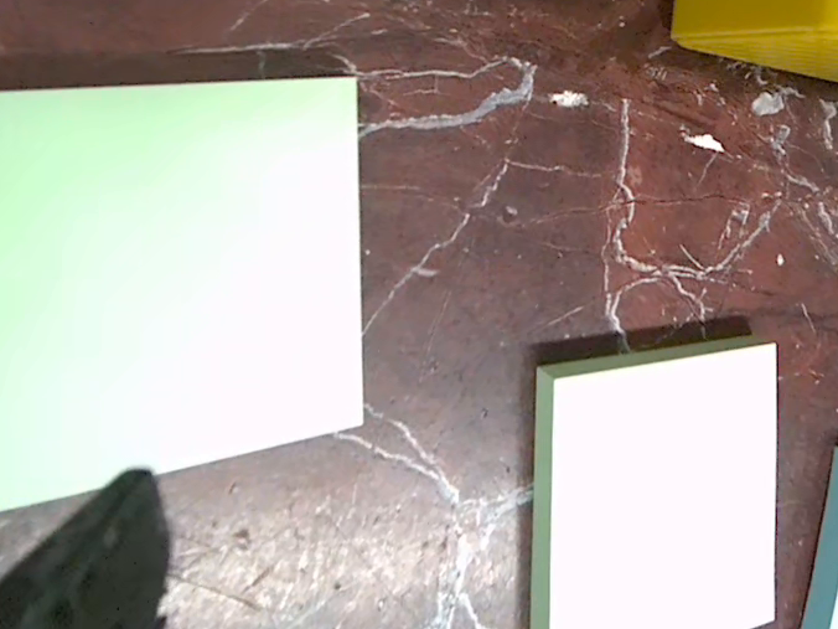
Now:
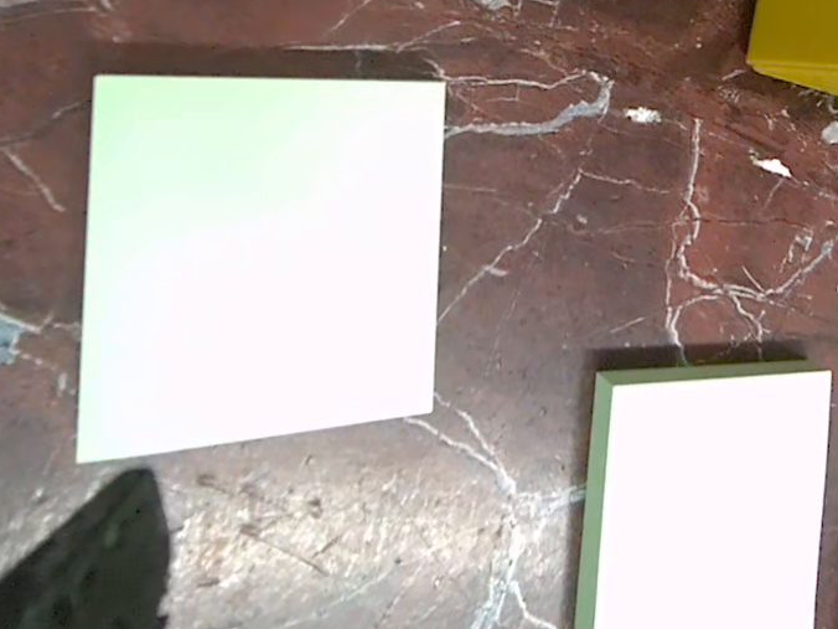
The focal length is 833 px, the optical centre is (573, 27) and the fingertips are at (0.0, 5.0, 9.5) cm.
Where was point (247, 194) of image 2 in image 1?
[145, 211]
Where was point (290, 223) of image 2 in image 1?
[195, 238]
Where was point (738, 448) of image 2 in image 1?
[688, 430]
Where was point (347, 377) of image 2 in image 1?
[269, 393]
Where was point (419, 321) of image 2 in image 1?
[345, 331]
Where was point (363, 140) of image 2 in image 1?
[272, 144]
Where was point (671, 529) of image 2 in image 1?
[623, 520]
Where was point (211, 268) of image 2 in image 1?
[108, 293]
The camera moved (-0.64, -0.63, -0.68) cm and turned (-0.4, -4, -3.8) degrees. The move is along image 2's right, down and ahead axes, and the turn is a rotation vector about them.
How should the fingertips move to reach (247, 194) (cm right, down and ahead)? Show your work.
Match in image 1: (145, 211)
Lens distortion: small
Without the rotation = (145, 211) rotated by (0.4, 4, 3.8) degrees = (206, 173)
Disparity in x = 206 − 247 = -41 px
Pixels from centre = 206 − 573 = -367 px
Depth = (focal length × move right − pixels from centre × move ahead) ÷ disparity = (833 × (-0.64) − (-367) × (-0.68)) ÷ (-41) = (-533.12 − 249.56) ÷ (-41) = -782.68 ÷ (-41) = 19.1 cm
Right of the camera ≈ -7.5 cm
Down from the camera ≈ 3.6 cm
From the fingertips = (right, down, depth) − fingertips = (-7.5, 3.6, 19.1) − (0.0, 5.0, 9.5) = (-7.5, -1.4, 9.6) cm
Is that point where the fingertips would close? no
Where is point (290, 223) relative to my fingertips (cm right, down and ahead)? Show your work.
Match in image 1: (195, 238)
Lens distortion: small
Without the rotation = (195, 238) rotated by (0.4, 4, 3.8) degrees = (251, 203)
Disparity in x = 251 − 290 = -39 px
Pixels from centre = 251 − 573 = -322 px
Depth = (focal length × move right − pixels from centre × move ahead) ÷ disparity = (833 × (-0.64) − (-322) × (-0.68)) ÷ (-39) = (-533.12 − 218.96) ÷ (-39) = -752.08 ÷ (-39) = 19.3 cm
Right of the camera ≈ -6.6 cm
Down from the camera ≈ 4.3 cm
From the fingertips = (right, down, depth) − fingertips = (-6.6, 4.3, 19.3) − (0.0, 5.0, 9.5) = (-6.6, -0.7, 9.8) cm
Is that point where the fingertips would close? no
